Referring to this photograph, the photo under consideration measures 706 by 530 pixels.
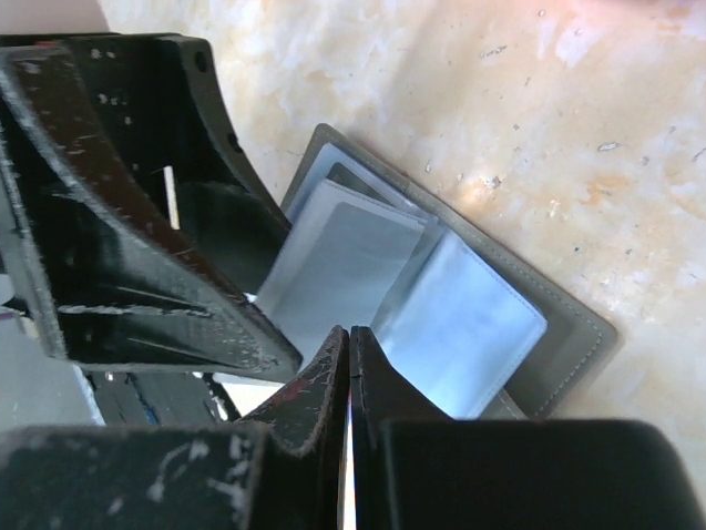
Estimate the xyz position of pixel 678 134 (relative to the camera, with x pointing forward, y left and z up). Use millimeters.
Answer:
(149, -104, 42)

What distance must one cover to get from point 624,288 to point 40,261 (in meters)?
0.19

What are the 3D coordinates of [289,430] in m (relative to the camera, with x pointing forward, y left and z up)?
(0.072, 0.009, -0.025)

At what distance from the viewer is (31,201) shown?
139 millimetres

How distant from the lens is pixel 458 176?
7.79 inches

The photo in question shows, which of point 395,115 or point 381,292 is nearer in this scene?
point 381,292

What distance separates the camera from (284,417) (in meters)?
0.08

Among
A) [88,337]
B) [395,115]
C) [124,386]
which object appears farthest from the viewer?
[124,386]

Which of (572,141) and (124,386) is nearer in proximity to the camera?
(572,141)

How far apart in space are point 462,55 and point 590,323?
0.391 feet

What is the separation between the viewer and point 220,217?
20.0 centimetres

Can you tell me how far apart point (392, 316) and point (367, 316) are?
0.02 metres

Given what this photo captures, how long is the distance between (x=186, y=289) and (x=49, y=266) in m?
0.04

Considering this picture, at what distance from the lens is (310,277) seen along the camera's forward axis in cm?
17.5

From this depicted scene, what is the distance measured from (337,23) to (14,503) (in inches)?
10.07

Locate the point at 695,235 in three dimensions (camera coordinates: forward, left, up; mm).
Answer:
(145, -107, 9)

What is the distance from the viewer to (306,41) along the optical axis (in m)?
0.26

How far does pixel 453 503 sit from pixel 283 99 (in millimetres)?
265

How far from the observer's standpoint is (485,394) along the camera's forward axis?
0.18m

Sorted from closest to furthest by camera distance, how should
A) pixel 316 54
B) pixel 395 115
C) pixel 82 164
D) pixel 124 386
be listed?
pixel 82 164, pixel 395 115, pixel 316 54, pixel 124 386

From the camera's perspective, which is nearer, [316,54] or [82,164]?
[82,164]

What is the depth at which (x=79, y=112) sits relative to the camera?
0.449ft

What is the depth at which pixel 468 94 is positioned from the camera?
0.20 m
